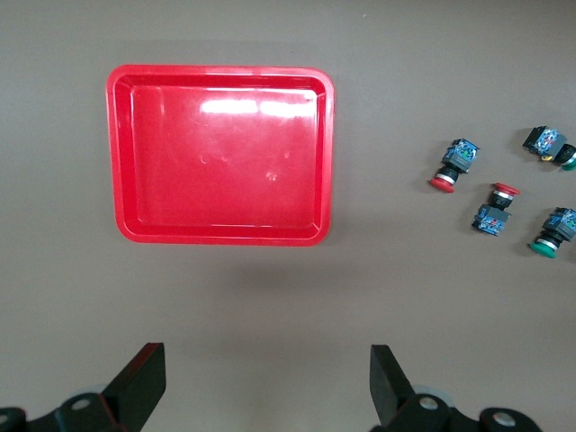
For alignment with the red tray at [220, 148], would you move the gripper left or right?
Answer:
From the hand's current position, the red tray is to the left.
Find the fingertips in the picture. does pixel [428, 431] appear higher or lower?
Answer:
In the picture, pixel [428, 431] appears lower than the fingertips.
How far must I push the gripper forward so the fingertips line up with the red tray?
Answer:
Along the gripper's pointing direction, the red tray lies ahead of the fingertips by 39.3 cm.
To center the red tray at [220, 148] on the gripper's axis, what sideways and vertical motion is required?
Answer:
To center the red tray at [220, 148] on the tool axis, the gripper moves 9.9 cm left and 13.9 cm up.
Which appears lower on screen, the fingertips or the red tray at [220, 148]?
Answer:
The fingertips are lower in the camera image.
